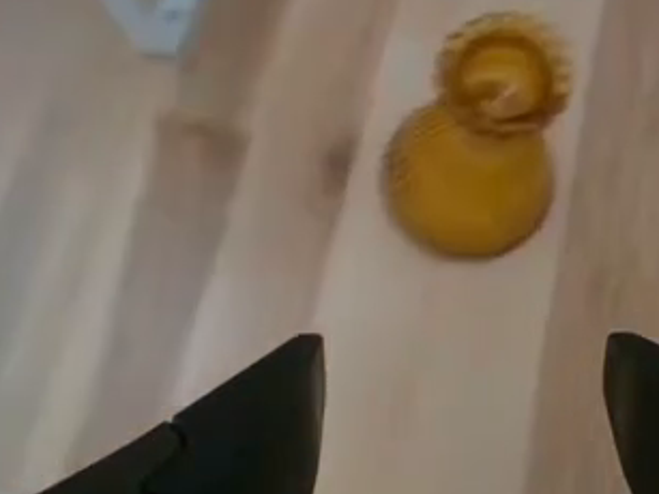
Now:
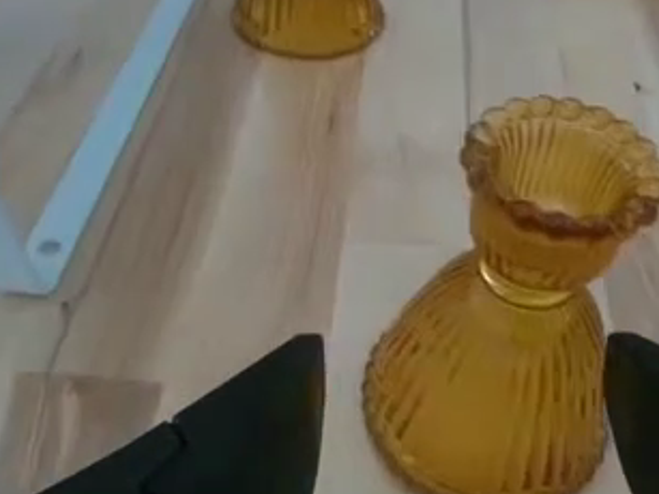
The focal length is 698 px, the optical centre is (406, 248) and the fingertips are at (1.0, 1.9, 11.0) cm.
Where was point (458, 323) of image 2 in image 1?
[445, 142]
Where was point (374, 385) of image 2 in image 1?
[391, 159]
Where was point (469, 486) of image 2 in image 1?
[444, 236]
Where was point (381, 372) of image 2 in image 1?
[397, 150]
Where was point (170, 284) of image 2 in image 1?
[259, 55]
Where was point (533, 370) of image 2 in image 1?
[494, 173]
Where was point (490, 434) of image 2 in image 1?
[460, 211]
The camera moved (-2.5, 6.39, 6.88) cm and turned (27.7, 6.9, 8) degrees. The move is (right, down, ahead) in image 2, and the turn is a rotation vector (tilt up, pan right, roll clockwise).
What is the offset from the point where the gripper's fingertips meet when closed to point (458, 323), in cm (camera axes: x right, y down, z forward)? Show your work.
In image 1: (445, 142)
Lens distortion: small
With the camera's turn undone = (445, 142) rotated by (-27.7, -6.9, -8) degrees = (368, 490)
Shift in y = 490 − 323 = 167 px
Pixels from centre = 490 − 248 = 242 px
Depth = (focal length × move down − pixels from centre × move ahead) / shift = (698 × 6.39 − 242 × 6.88) / 167 = (4460.22 − 1664.96) / 167 = 2795.26 / 167 = 16.7 cm
Right of the camera = (x − centre x) × depth / focal length = (458 − 406) × 16.7 / 698 = 1.2 cm
Down from the camera = (y − centre y) × depth / focal length = (323 − 248) × 16.7 / 698 = 1.8 cm
Offset = (right, down, depth) − fingertips = (1.2, 1.8, 16.7) − (1.0, 1.9, 11.0) = (0.2, -0.1, 5.7) cm
Is that point where the fingertips would close? no
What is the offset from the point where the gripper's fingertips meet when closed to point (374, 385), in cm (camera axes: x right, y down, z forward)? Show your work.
In image 1: (391, 159)
Lens distortion: small
With the camera's turn undone = (391, 159) rotated by (-27.7, -6.9, -8) degrees = (313, 518)
Shift in y = 518 − 385 = 133 px
Pixels from centre = 518 − 248 = 270 px
Depth = (focal length × move down − pixels from centre × move ahead) / shift = (698 × 6.39 − 270 × 6.88) / 133 = (4460.22 − 1857.6) / 133 = 2602.62 / 133 = 19.6 cm
Right of the camera = (x − centre x) × depth / focal length = (374 − 406) × 19.6 / 698 = -0.9 cm
Down from the camera = (y − centre y) × depth / focal length = (385 − 248) × 19.6 / 698 = 3.8 cm
Offset = (right, down, depth) − fingertips = (-0.9, 3.8, 19.6) − (1.0, 1.9, 11.0) = (-1.9, 1.9, 8.6) cm
Is that point where the fingertips would close? no
